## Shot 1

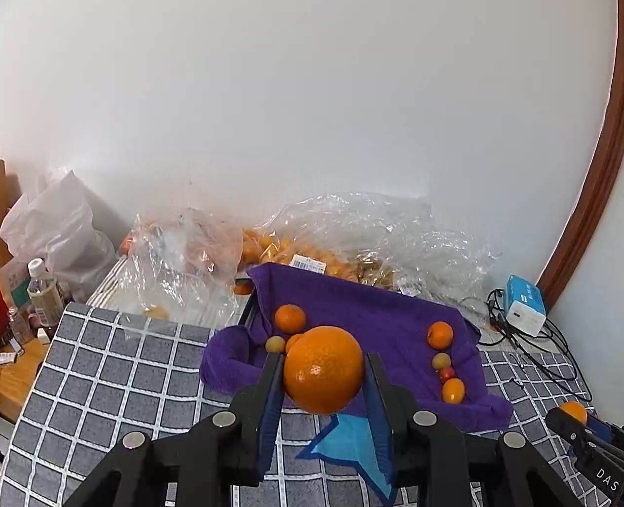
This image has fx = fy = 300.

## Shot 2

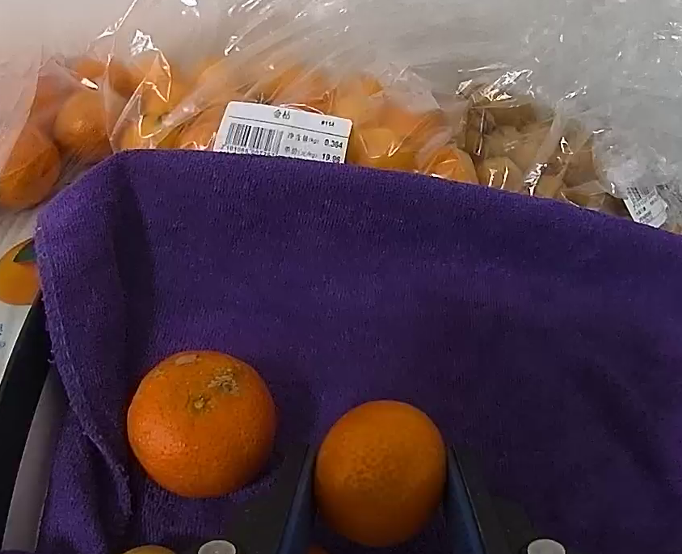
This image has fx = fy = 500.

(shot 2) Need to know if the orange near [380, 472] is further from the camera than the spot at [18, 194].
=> no
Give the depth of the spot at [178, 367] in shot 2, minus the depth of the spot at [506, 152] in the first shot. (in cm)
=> -37.8 centimeters
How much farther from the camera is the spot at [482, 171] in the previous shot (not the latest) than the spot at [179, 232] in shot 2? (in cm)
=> 35.0 centimeters
